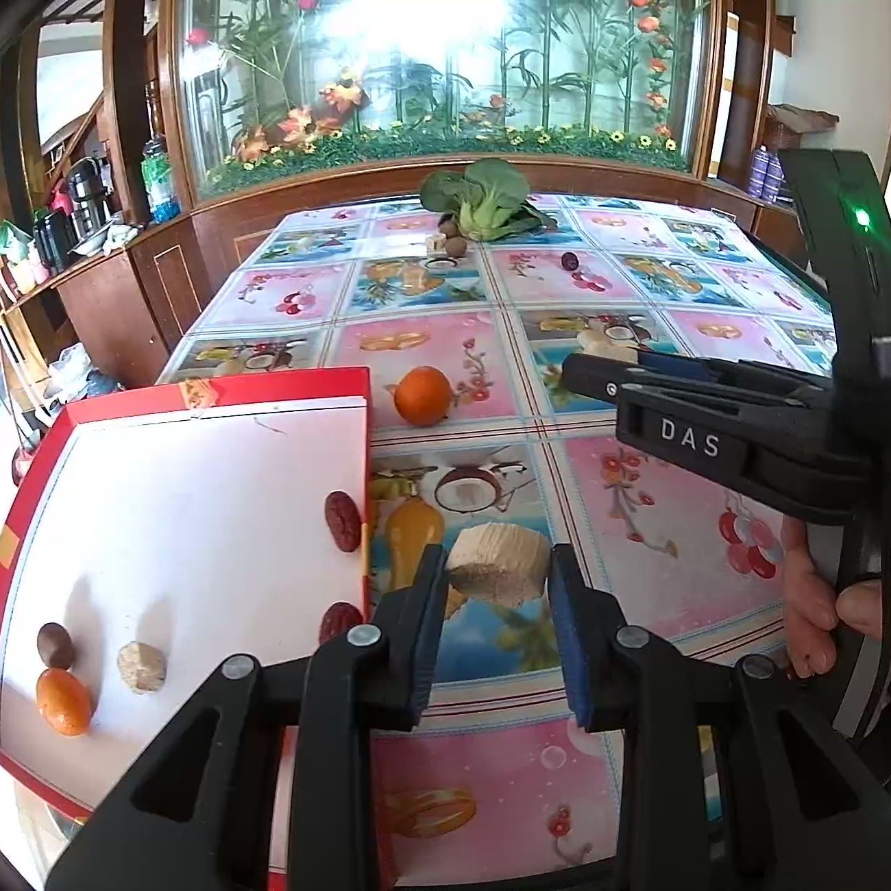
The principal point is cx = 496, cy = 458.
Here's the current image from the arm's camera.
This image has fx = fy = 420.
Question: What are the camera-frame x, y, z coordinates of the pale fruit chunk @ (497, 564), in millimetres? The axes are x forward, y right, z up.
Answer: (101, 1, -28)

